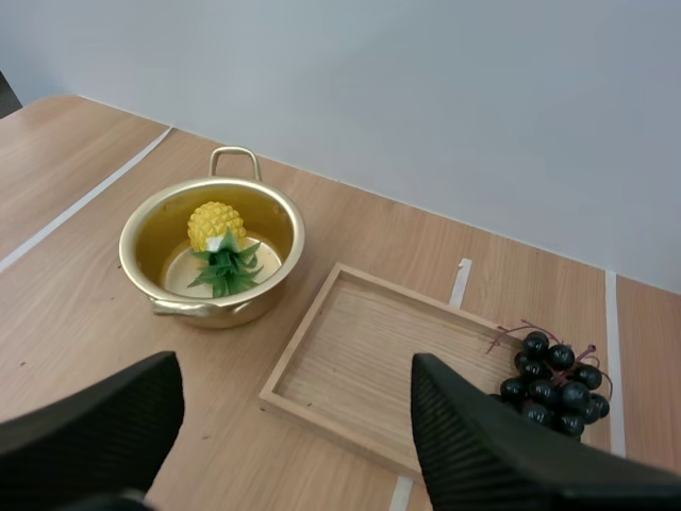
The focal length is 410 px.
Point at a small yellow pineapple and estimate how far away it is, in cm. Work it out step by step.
Position in the image: (211, 218)
Opposite edges: (188, 230), (243, 221)
Size in pixels = sqrt((243 - 188)**2 + (230 - 221)**2) = 56 px
True size ~ 5.4 cm
Distance = focal length * true size / size in pixels = 410 * 5.4 / 56 = 39.5 cm
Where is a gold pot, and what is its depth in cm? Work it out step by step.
Position in the image: (154, 233)
Opposite edges: (148, 297), (287, 197)
Size in pixels = sqrt((287 - 148)**2 + (297 - 197)**2) = 171 px
True size ~ 16.3 cm
Distance = focal length * true size / size in pixels = 410 * 16.3 / 171 = 39.1 cm
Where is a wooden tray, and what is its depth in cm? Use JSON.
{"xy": [342, 375], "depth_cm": 36.9}
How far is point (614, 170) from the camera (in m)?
0.404
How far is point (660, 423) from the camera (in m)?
0.372
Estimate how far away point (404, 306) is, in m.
0.422
